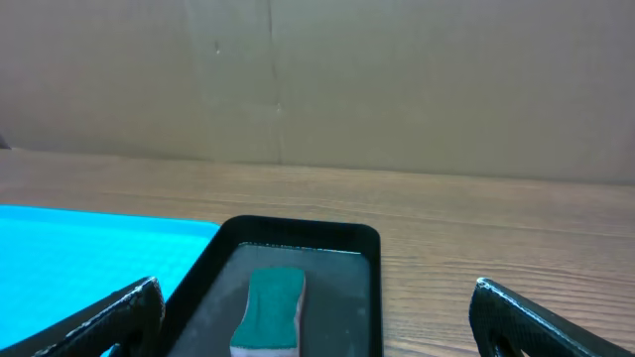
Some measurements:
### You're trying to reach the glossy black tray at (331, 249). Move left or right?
Should be right.

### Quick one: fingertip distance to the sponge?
Approximately 19.8 cm.

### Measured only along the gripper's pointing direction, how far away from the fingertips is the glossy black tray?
Roughly 25.3 cm.

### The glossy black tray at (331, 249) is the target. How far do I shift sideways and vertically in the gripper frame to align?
It's 1.9 cm right and 17.5 cm down.

